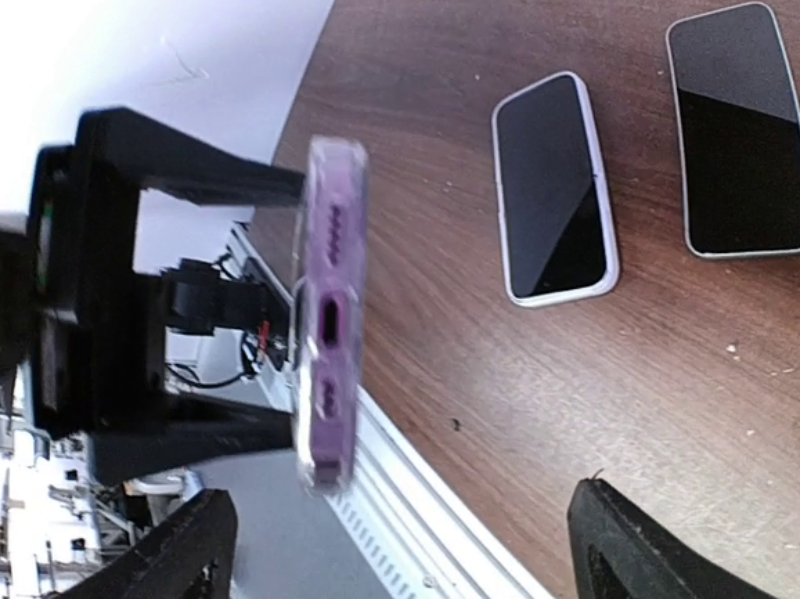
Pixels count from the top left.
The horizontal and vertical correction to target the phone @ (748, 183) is 177 millimeters right and 49 millimeters up.
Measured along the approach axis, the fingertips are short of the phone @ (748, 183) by 127 millimeters.
